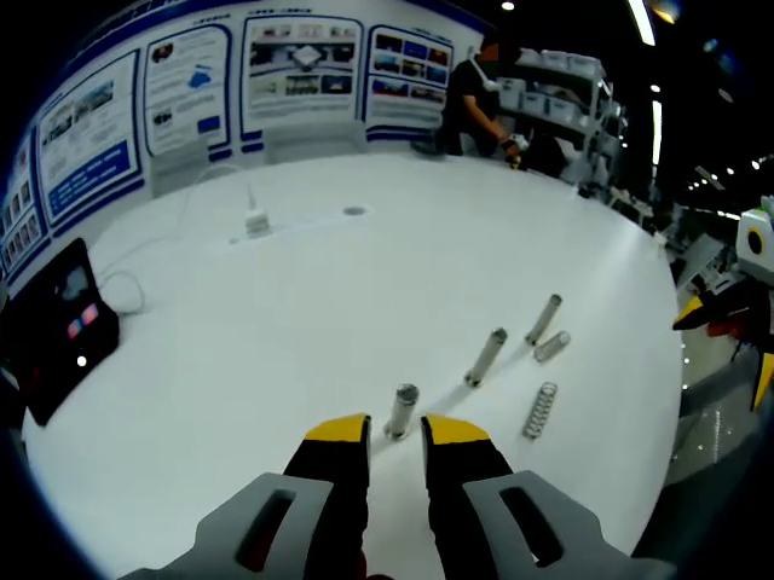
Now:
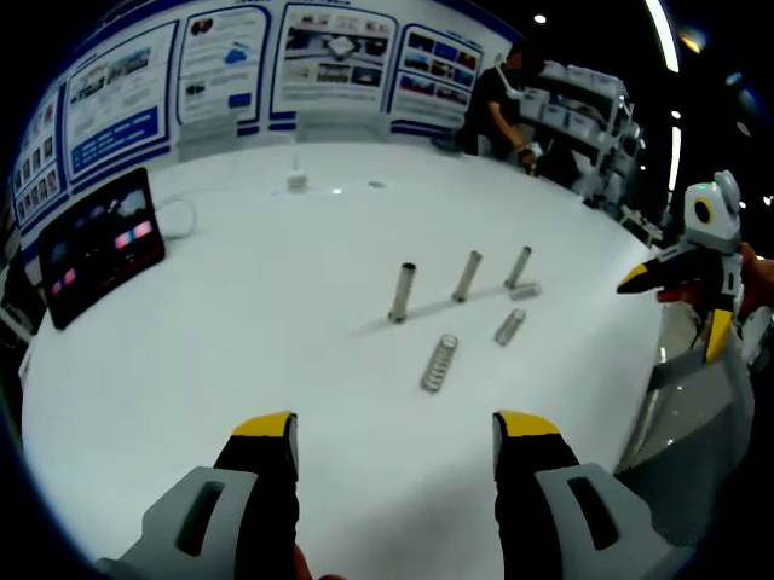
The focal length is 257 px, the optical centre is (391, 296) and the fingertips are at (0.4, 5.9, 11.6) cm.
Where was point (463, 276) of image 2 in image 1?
[481, 359]
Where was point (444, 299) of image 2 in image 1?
[454, 384]
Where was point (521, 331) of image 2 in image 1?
[554, 406]
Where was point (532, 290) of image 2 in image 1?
[559, 342]
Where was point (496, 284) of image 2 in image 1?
[515, 345]
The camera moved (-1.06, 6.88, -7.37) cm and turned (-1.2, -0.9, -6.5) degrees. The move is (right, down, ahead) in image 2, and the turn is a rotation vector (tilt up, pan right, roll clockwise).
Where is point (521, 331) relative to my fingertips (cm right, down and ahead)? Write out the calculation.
Same point in image 1: (554, 406)
Lens distortion: too large to triangulate
Depth ≈ 24.5 cm
Right of the camera ≈ 13.8 cm
Down from the camera ≈ 3.8 cm
From the fingertips = (right, down, depth) − fingertips = (13.8, 3.8, 24.5) − (0.4, 5.9, 11.6) = (13.4, -2.1, 12.9) cm
Between the fingers? no
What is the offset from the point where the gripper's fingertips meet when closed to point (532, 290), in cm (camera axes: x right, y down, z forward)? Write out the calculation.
Same point in image 1: (559, 342)
Lens distortion: too large to triangulate
Depth ≈ 29.5 cm
Right of the camera ≈ 18.2 cm
Down from the camera ≈ -0.7 cm
From the fingertips = (right, down, depth) − fingertips = (18.2, -0.7, 29.5) − (0.4, 5.9, 11.6) = (17.8, -6.6, 17.9) cm
Between the fingers? no
